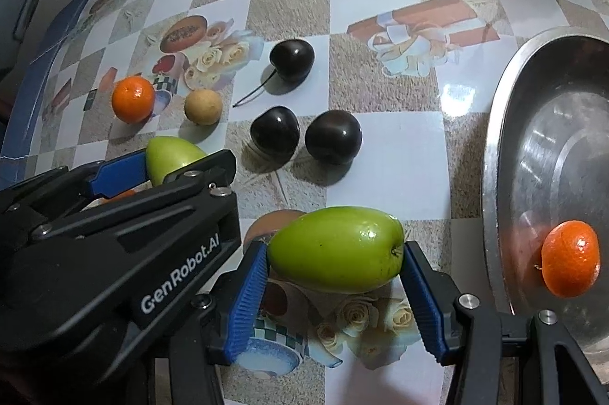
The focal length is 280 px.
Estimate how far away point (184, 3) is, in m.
0.215
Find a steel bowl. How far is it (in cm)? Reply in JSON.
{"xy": [563, 166], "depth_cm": 13.3}
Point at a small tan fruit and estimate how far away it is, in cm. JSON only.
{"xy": [203, 106], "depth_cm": 15.8}
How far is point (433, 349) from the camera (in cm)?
6.7
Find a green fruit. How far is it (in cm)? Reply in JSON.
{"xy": [331, 249], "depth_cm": 9.9}
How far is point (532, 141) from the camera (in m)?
0.139
